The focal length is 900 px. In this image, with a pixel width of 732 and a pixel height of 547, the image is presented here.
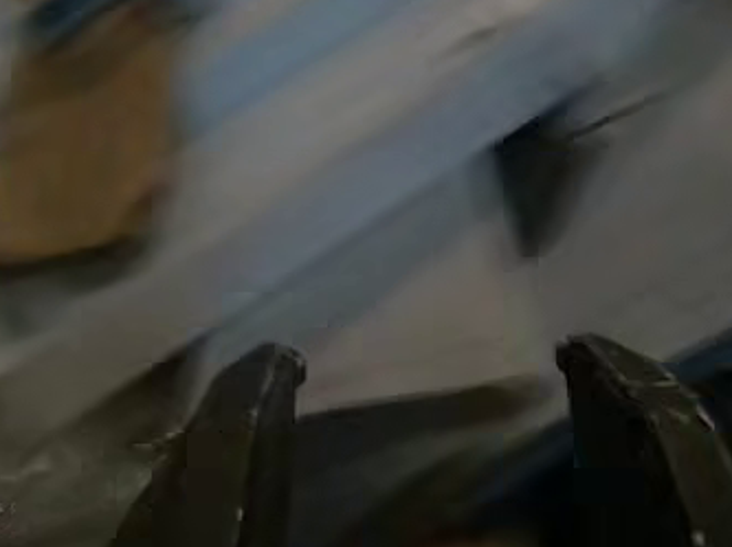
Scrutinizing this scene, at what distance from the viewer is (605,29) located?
16.6 cm

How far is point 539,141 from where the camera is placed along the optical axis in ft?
0.55

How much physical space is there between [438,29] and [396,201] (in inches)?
1.76

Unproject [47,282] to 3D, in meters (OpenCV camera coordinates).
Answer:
(-0.056, 0.001, 0.158)

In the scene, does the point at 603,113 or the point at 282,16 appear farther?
the point at 282,16

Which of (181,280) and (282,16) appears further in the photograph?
(282,16)

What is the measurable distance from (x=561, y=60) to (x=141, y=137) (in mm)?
83

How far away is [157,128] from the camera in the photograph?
7.20 inches

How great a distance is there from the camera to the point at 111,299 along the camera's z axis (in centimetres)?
15.2

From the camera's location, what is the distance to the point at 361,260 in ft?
0.49

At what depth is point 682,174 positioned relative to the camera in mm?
155

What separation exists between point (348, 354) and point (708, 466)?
0.233 feet

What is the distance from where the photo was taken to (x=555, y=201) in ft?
0.52

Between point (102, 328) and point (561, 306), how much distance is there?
0.248ft

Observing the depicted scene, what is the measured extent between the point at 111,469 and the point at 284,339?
0.04 m

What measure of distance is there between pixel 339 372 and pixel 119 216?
54mm

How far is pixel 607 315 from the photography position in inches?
5.69

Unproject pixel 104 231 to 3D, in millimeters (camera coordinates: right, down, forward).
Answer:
(-47, -8, 161)

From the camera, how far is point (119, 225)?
16.2 cm

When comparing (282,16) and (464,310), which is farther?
(282,16)

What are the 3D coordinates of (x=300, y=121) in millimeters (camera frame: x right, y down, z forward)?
(-12, -29, 172)
